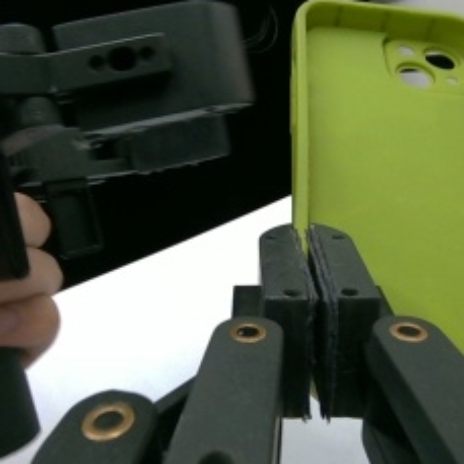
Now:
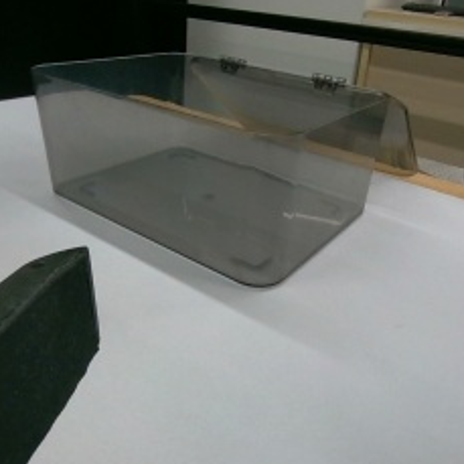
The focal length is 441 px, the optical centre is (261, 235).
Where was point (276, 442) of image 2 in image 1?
out of view
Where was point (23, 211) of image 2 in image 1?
hidden
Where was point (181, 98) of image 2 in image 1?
out of view
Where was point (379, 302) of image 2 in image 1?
out of view
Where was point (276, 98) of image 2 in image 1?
out of view
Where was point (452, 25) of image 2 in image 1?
out of view
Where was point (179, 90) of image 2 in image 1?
out of view
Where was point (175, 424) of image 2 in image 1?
out of view
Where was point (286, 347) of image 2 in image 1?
out of view
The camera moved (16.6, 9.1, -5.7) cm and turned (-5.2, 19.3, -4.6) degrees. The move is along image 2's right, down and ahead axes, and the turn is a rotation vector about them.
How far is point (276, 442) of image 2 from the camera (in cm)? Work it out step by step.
Same point in image 1: out of view, so can't triangulate
Depth by eye ≈ 18.4 cm
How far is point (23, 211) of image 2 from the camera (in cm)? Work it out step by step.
Same point in image 1: hidden, so can't triangulate
Depth by eye ≈ 33.6 cm
